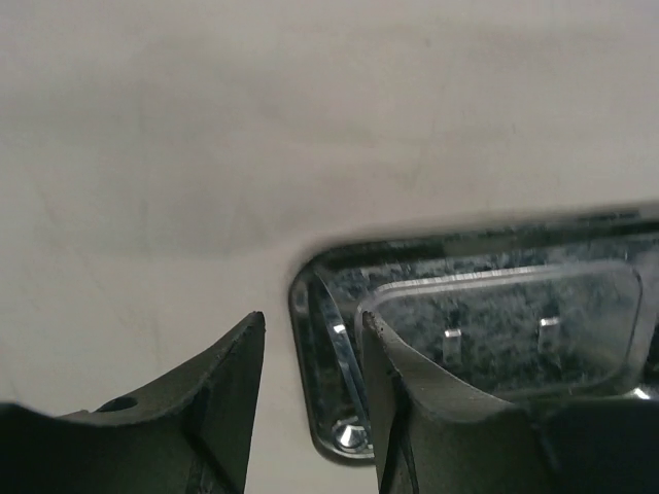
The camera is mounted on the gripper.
For the log: distance between the tray at pixel [484, 298] and the spot at pixel [400, 469] in centimetres?

18.0 centimeters

Length of the straight line joining the spot at pixel [385, 138] and the spot at pixel [111, 234] in centimetres?

14.9 centimeters

Distance between the spot at pixel [542, 184] and the spot at pixel [626, 426] please
Use centimetres.

20.1 centimeters

